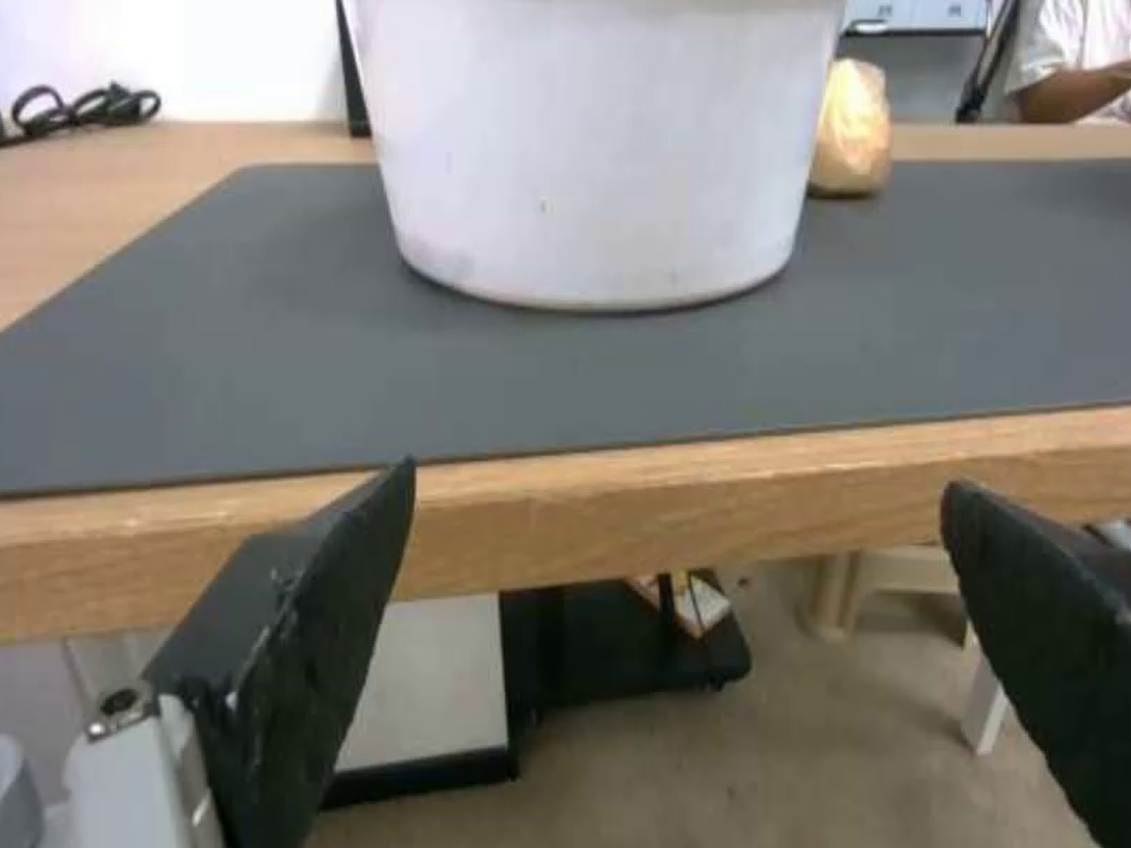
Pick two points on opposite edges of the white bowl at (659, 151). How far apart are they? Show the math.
Actual span ≈ 18.7 cm
Edges: (377, 151), (812, 151)
Span in pixels = 812 - 377 = 435 px
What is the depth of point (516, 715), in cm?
116.1
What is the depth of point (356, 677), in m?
0.106
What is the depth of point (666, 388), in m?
0.242
